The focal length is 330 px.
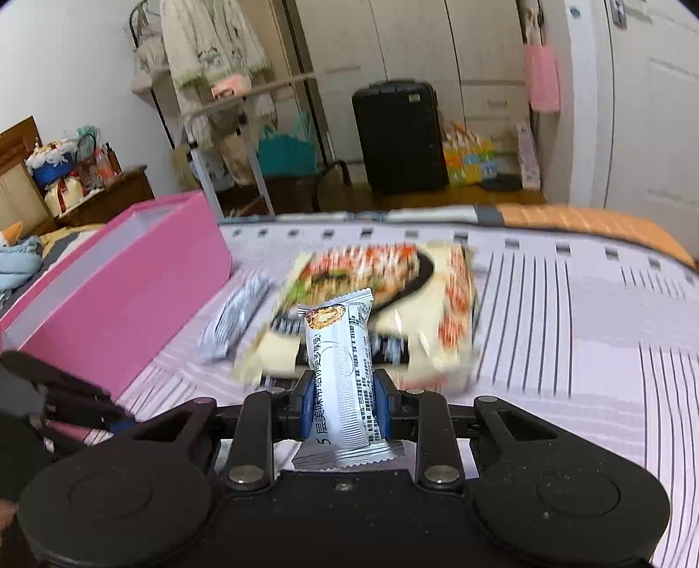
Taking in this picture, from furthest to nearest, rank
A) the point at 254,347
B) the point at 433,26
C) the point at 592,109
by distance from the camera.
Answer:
1. the point at 433,26
2. the point at 592,109
3. the point at 254,347

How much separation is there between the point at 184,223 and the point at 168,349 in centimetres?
13.2

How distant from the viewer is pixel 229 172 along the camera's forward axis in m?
1.61

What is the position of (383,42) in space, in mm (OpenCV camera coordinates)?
(167, -1158, 1282)

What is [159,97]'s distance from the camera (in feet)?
5.09

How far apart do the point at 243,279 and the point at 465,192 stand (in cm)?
136.6

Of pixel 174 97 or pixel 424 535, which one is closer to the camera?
pixel 424 535

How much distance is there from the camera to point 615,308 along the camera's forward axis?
20.7 centimetres

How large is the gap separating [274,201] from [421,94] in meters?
0.83

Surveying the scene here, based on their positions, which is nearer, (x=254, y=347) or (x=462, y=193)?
(x=254, y=347)

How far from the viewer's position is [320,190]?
64.07 inches

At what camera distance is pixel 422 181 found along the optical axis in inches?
59.08

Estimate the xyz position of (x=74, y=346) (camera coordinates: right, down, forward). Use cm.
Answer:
(-24.1, 5.0, 21.4)

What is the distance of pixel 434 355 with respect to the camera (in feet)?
0.60

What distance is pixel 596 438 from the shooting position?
0.14 m

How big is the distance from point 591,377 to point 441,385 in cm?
10.6

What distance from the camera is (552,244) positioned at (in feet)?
0.97

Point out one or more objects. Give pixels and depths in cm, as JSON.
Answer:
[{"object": "clothes rack", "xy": [253, 162], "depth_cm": 132.3}, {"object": "striped cloth", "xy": [570, 342], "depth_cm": 19.8}, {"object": "black suitcase", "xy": [399, 137], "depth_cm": 138.0}, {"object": "pink box", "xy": [120, 288], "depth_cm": 25.7}]
